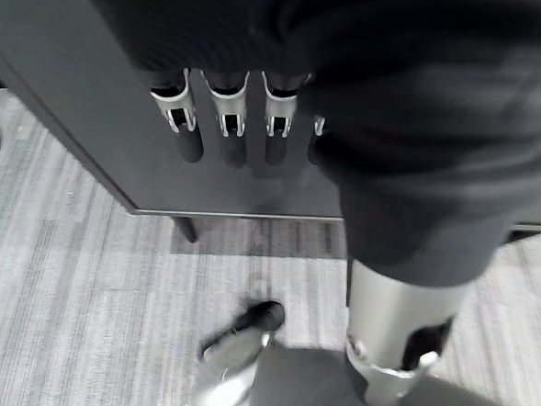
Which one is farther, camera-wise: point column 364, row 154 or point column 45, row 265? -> point column 45, row 265
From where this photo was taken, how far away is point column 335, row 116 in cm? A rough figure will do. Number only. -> 7
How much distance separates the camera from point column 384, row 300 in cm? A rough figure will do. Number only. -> 9
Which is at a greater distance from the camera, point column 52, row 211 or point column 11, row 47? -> point column 52, row 211
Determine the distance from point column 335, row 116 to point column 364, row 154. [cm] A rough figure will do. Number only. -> 1
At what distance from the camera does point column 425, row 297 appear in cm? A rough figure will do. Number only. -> 8
